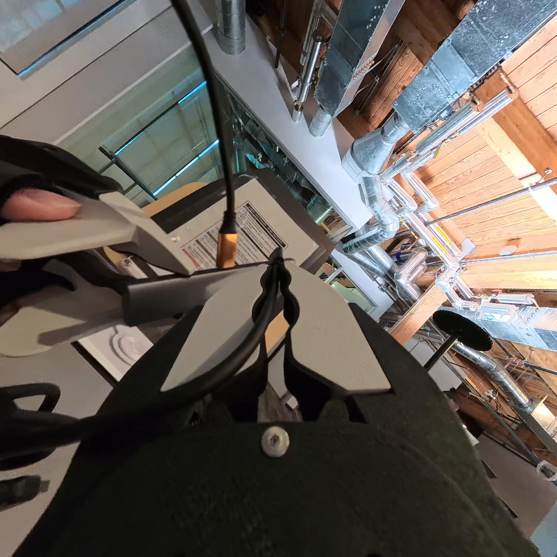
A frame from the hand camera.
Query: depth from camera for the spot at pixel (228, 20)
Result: approx. 242.7 cm
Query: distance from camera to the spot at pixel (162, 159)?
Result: approx. 450.3 cm
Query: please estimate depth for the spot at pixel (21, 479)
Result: approx. 19.5 cm
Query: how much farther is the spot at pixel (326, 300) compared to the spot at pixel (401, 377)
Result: approx. 3.0 cm
